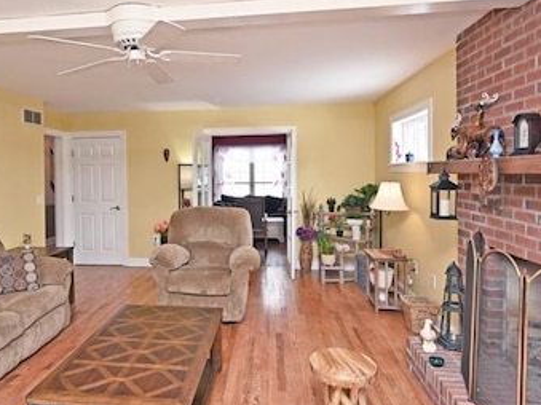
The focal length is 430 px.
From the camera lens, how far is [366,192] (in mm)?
5606

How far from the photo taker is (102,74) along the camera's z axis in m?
3.71

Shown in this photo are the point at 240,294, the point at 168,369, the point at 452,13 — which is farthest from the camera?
the point at 240,294

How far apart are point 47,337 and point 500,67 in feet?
11.8

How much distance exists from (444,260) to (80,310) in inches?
131

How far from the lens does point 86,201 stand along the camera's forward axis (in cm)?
620

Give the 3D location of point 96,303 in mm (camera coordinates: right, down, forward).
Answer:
(-1833, 1052, 4328)

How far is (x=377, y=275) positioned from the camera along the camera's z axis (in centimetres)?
430

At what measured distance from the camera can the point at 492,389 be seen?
2.25 meters

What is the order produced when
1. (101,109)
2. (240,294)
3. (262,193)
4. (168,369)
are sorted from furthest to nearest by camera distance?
(262,193), (101,109), (240,294), (168,369)

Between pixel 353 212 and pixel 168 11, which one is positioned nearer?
pixel 168 11

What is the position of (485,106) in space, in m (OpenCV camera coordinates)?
(1.26, -0.59, 2.75)

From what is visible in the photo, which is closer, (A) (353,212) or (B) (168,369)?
(B) (168,369)

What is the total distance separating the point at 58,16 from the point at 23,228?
3.05 metres

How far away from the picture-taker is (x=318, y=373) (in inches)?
85.1

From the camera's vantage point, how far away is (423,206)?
13.7ft

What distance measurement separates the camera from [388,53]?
3508mm

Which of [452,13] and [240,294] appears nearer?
[452,13]

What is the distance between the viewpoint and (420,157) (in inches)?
175

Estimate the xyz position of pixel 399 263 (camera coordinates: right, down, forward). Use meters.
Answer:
(1.27, 0.61, 4.66)

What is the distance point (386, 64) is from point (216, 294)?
2509 mm

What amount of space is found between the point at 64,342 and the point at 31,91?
8.93ft

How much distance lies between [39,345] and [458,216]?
315 cm
